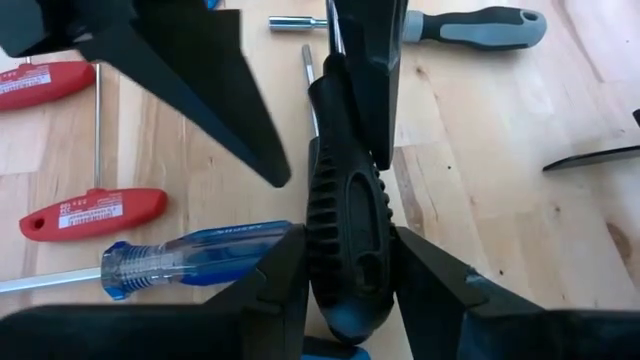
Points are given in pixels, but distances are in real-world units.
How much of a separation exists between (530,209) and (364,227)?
0.566 feet

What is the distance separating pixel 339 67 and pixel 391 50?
27 millimetres

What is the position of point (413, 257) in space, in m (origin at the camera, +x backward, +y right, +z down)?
(-0.080, 0.023, 0.019)

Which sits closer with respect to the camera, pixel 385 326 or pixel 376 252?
pixel 376 252

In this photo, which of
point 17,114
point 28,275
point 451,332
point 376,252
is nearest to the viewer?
point 451,332

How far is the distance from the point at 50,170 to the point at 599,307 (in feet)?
1.14

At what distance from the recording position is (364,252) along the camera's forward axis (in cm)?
8.5

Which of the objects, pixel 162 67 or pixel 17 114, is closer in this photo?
pixel 162 67

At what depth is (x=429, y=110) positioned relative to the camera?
0.23 metres

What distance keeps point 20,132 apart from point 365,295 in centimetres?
25.0

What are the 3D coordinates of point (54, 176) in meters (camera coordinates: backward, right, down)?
(-0.200, -0.167, -0.003)

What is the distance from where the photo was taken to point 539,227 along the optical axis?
205mm

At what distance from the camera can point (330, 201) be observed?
0.305 ft

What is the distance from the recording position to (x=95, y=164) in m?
0.20

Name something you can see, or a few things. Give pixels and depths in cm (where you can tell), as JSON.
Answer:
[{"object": "black ribbed-handled screwdriver", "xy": [344, 235], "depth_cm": 8.7}, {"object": "clear blue-handled screwdriver", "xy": [195, 257]}, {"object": "grey-and-black nut driver", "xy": [470, 28], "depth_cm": 22.7}]

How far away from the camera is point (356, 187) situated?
93 millimetres

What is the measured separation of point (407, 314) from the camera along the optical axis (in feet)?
0.28

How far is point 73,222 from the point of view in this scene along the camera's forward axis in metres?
0.18
